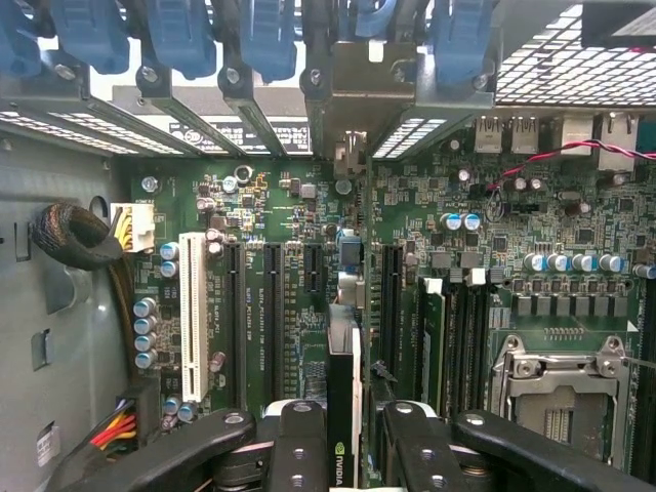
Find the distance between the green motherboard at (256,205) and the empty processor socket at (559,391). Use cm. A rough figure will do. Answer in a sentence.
The green motherboard at (256,205) and the empty processor socket at (559,391) sit about 19 cm from each other.

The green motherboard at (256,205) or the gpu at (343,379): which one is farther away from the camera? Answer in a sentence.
Out of the green motherboard at (256,205) and the gpu at (343,379), the one further from the camera is the green motherboard.

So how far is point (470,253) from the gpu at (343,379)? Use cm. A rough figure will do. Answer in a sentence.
The real-world distance between point (470,253) and the gpu at (343,379) is approximately 12 cm.

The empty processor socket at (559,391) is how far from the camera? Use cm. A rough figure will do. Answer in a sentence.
The empty processor socket at (559,391) sits 22 cm from the camera.

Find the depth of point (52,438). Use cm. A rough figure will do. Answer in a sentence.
Measured from the camera, point (52,438) is 16 cm away.

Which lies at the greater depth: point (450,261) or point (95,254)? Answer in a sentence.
Of the two, point (450,261) and point (95,254), the farther is point (450,261).

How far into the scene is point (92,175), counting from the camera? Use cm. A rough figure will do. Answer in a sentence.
The distance from the camera to point (92,175) is 19 cm.

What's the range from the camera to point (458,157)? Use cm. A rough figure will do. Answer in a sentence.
The camera sees point (458,157) at a depth of 21 cm.

